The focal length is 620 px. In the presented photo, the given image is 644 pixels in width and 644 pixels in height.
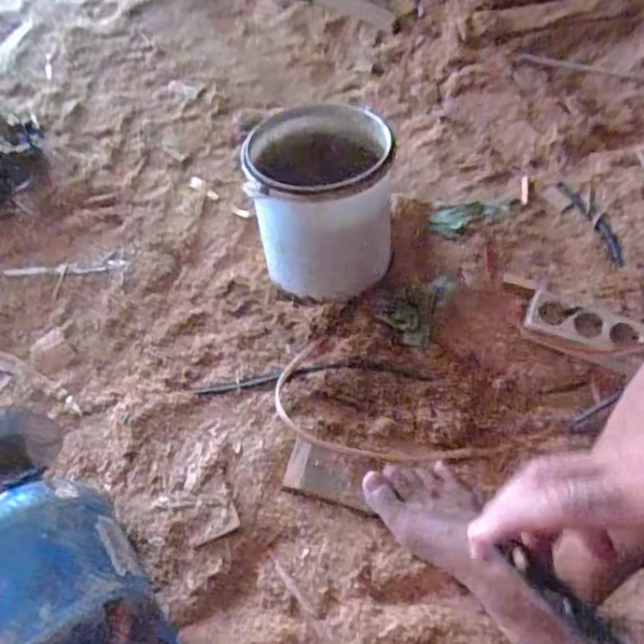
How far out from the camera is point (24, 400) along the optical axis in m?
0.713

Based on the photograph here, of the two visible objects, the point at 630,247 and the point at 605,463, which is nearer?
the point at 605,463

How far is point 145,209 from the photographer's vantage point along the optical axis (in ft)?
2.863

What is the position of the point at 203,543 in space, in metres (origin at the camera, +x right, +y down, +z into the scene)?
(-0.124, 0.230, 0.642)

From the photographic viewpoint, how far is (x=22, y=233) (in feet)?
2.769

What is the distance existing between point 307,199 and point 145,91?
49.0 cm

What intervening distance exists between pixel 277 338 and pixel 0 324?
0.344 metres

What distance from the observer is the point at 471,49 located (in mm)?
986

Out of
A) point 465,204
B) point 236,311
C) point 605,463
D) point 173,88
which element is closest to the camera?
point 605,463

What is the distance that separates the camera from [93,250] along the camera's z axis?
0.840 m

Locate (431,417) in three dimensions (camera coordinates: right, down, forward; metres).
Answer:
(0.130, 0.113, 0.733)

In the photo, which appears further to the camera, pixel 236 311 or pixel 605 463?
pixel 236 311

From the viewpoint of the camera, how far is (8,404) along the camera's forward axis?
70.8cm

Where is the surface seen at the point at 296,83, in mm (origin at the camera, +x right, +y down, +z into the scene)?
(-43, -400, 1038)

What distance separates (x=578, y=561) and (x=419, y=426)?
438 mm

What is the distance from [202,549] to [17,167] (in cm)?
59.0

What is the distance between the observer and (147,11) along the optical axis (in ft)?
3.561

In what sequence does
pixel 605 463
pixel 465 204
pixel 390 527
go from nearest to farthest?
pixel 605 463 < pixel 390 527 < pixel 465 204

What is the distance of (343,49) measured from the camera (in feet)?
3.474

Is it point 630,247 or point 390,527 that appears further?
point 630,247

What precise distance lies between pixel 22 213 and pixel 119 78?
0.971 ft

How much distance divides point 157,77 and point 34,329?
487 millimetres

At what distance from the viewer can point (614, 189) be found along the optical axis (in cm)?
90.0
